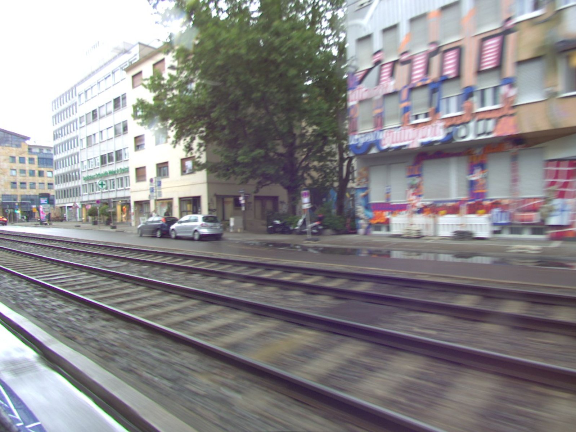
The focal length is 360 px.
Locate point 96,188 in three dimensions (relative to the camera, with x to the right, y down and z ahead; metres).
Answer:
(-24.36, -3.35, 45.80)

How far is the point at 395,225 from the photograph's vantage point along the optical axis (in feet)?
60.6

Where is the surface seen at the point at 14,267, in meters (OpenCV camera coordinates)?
(-9.26, 1.70, 12.18)

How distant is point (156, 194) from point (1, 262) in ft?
49.9

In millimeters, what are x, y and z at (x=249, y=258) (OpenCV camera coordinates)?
(-1418, 1528, 13301)

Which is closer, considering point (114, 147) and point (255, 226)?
point (255, 226)

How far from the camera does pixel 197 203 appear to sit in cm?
3218

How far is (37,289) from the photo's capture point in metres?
7.84

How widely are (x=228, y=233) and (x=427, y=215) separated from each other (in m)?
16.1

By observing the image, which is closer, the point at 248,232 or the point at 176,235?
the point at 176,235

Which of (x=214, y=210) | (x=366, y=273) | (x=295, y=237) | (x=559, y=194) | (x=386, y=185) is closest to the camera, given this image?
(x=366, y=273)

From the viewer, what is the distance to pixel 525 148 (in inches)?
597

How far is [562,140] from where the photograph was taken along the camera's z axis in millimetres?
14317

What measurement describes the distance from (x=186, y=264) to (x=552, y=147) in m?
14.9

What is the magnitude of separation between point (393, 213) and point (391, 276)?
38.5 feet

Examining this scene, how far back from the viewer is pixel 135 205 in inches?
1532

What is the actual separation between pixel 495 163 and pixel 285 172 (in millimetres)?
14731

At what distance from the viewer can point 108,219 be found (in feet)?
145

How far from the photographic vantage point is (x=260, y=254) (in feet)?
49.2

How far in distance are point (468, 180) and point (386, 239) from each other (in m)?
4.74

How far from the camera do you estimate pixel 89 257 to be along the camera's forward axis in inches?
546

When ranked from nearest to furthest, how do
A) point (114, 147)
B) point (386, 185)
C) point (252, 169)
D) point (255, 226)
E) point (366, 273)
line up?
point (366, 273) → point (386, 185) → point (252, 169) → point (255, 226) → point (114, 147)

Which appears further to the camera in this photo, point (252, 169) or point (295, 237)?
point (295, 237)
